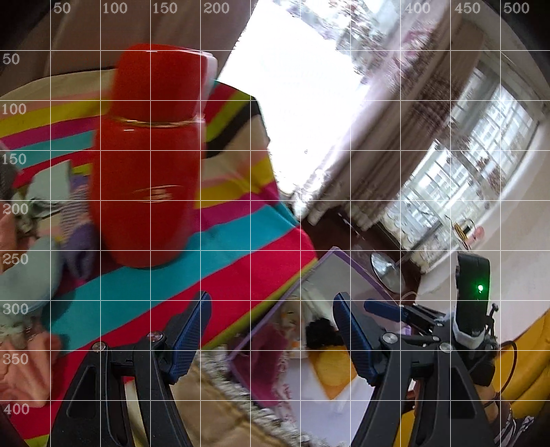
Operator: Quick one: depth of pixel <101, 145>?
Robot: approx. 0.115 meters
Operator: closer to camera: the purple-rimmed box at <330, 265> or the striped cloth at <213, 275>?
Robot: the striped cloth
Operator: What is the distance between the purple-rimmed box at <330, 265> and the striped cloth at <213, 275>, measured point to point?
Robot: approx. 0.247 meters
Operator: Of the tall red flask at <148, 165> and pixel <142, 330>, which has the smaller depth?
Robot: the tall red flask at <148, 165>
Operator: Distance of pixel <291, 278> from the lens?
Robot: approx. 0.313 meters
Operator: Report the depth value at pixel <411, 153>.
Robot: approx. 1.264 meters
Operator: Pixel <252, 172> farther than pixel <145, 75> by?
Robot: approx. 0.300 meters
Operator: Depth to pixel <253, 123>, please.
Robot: approx. 0.372 meters
